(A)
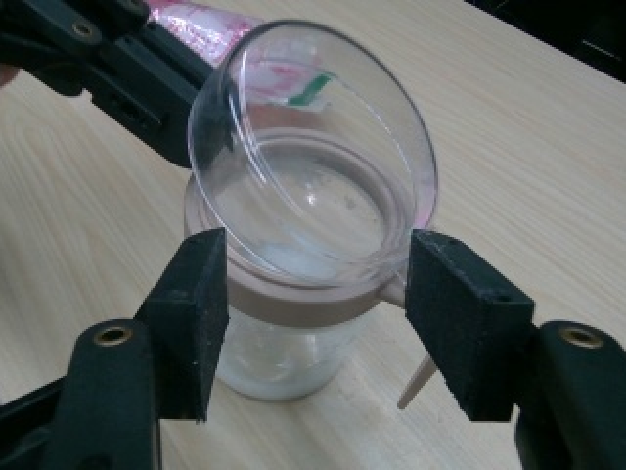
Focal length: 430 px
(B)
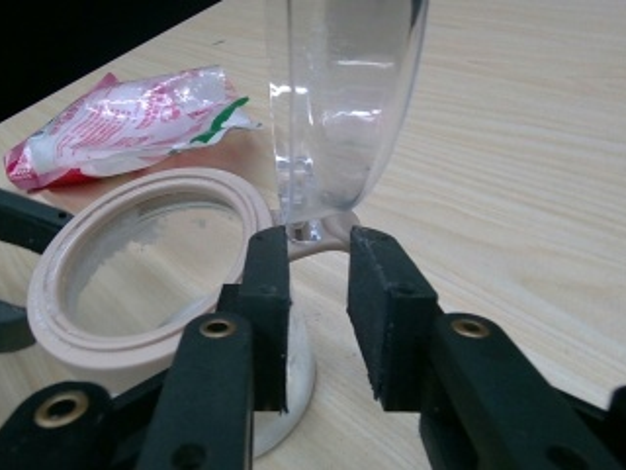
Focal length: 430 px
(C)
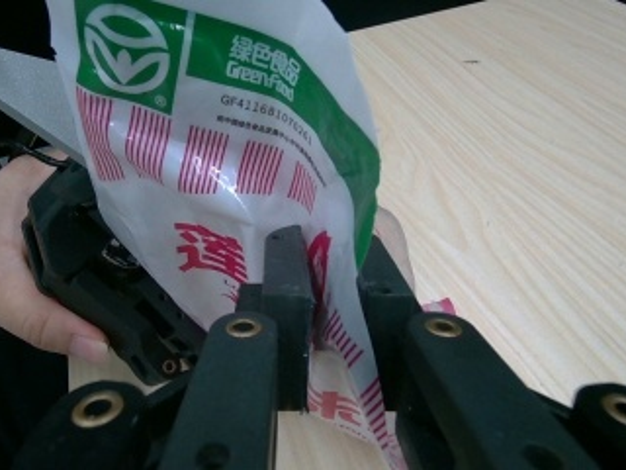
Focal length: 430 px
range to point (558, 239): 27.3 centimeters.
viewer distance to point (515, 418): 5.4 centimeters.
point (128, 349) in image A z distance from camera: 6.0 centimeters.
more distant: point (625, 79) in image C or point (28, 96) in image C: Point (625, 79) in image C.
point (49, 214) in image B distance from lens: 15.8 centimeters.
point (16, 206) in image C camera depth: 16.9 centimeters.
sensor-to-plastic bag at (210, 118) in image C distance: 8.8 centimeters.
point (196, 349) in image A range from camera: 6.7 centimeters.
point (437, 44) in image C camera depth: 44.3 centimeters.
